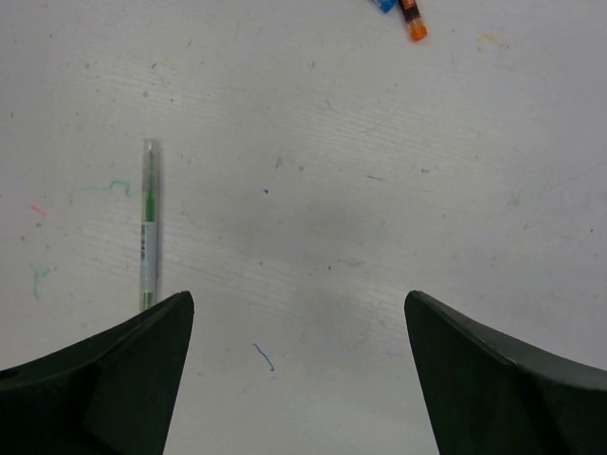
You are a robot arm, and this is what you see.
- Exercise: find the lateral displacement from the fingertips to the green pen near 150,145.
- 3.8 inches left
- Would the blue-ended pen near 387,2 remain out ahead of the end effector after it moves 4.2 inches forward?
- yes
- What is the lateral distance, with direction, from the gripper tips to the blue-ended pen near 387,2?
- 2.1 inches right
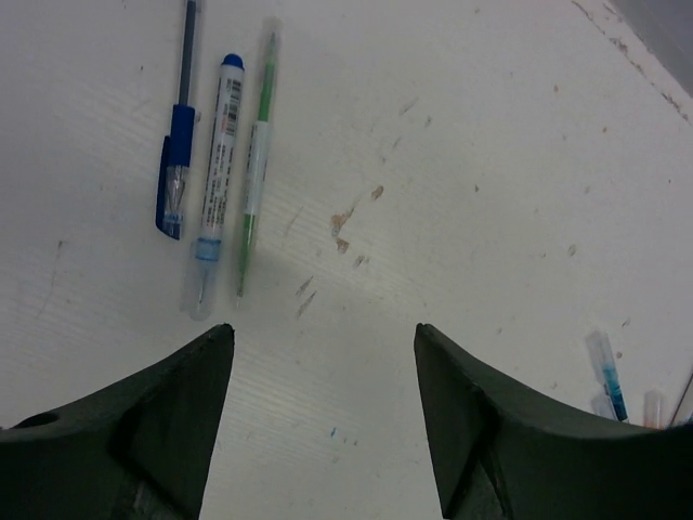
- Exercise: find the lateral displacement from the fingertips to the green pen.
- 1.6 inches left
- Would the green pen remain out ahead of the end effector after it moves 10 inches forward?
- no
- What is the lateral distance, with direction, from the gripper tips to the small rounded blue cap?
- 2.0 inches left
